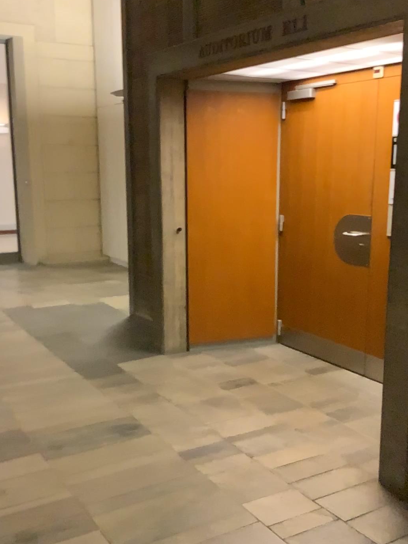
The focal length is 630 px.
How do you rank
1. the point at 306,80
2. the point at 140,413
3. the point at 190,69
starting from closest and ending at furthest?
the point at 140,413 → the point at 190,69 → the point at 306,80

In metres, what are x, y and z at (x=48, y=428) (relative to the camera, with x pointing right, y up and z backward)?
(-0.88, -0.88, -3.59)

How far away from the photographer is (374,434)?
3.50 m

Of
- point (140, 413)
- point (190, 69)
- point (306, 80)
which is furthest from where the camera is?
point (306, 80)

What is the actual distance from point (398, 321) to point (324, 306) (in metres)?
2.03

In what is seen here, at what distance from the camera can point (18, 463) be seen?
3156 millimetres

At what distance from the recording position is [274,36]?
11.3 feet

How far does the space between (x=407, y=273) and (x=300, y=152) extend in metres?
2.34

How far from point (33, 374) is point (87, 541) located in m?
2.09

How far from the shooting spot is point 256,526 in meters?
2.62

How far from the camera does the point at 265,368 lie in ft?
15.2

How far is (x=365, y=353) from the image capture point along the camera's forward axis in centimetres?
444

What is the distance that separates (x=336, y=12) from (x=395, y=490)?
7.44 feet

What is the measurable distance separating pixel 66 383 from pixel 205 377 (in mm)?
955

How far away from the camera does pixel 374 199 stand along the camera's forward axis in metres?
4.27

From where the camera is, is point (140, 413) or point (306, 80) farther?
point (306, 80)

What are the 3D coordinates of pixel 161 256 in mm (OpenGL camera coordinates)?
(-333, 124, -4952)

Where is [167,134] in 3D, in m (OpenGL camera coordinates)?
(-0.28, 1.03, -4.77)

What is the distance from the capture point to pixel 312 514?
271 centimetres

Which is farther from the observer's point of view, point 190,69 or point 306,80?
point 306,80

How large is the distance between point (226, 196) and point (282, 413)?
1875mm

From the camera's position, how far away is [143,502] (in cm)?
281
